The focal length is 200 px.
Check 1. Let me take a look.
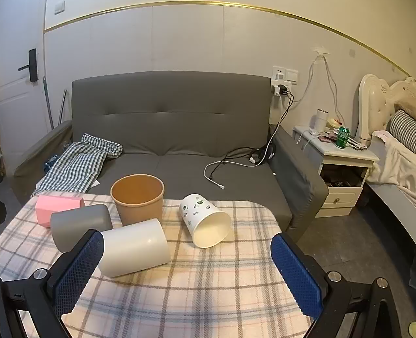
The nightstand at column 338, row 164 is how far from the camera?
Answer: Looks like 36.1in.
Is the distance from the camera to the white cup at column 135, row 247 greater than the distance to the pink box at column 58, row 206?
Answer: No
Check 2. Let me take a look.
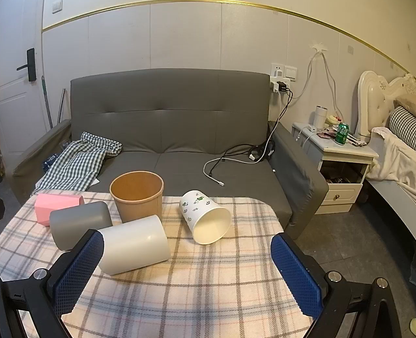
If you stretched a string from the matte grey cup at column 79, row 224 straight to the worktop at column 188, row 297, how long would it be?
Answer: I get 7.8in.
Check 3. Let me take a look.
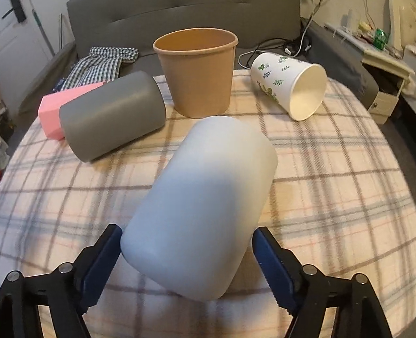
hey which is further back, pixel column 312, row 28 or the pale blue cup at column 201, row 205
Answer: That would be pixel column 312, row 28.
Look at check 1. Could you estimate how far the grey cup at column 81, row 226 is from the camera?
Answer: It's about 10.2in away.
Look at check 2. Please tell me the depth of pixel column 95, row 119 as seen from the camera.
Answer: Close to 39.7in.
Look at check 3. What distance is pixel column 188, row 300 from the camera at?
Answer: Roughly 4.8in.
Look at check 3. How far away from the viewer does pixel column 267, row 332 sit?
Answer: Approximately 4.1in.
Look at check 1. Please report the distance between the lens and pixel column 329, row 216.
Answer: About 44.7in.
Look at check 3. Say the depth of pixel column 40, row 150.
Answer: 8.8in, roughly.
